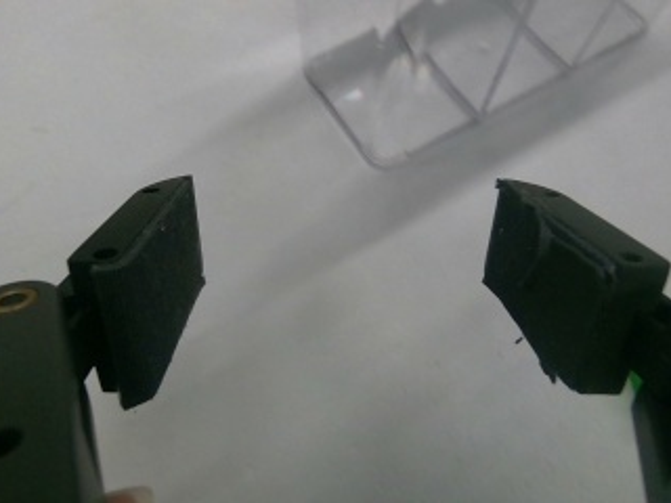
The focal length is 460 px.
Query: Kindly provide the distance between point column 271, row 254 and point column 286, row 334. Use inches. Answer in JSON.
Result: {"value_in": 1.0}
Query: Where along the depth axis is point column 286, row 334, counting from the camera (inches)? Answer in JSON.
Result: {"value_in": 5.3}
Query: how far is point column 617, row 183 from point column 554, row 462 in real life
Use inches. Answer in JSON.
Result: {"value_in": 3.6}
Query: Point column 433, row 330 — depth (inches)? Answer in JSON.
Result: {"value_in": 5.4}
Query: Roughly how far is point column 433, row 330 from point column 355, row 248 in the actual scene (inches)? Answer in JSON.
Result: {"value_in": 1.4}
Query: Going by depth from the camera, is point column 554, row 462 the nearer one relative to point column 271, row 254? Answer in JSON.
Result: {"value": true}
